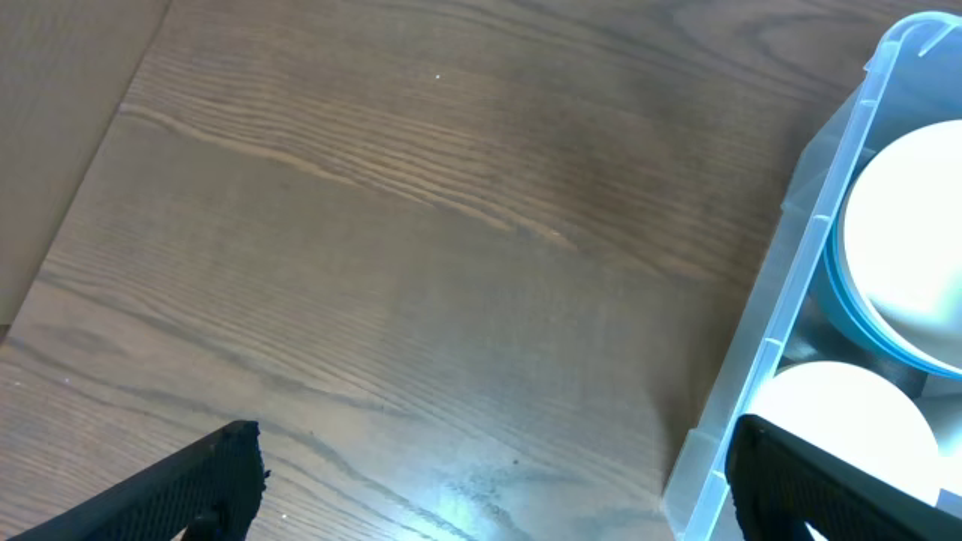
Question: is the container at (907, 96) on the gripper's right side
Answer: yep

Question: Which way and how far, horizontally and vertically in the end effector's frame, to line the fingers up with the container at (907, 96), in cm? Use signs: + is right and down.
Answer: 31.2, -3.1

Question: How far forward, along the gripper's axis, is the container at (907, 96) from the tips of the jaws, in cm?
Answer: 30.6

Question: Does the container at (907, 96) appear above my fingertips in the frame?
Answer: yep

